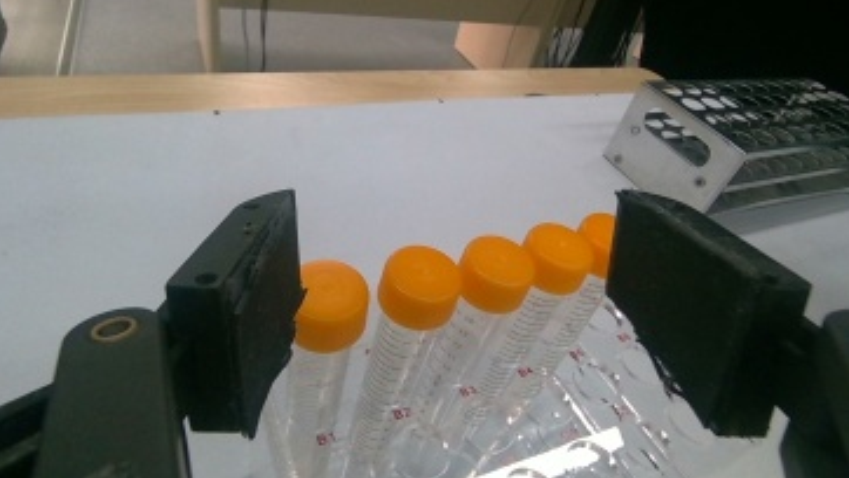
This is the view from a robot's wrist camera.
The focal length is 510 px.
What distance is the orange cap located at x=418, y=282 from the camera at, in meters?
Roughly 0.130 meters.
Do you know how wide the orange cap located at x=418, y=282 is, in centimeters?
Roughly 1.9 centimeters.
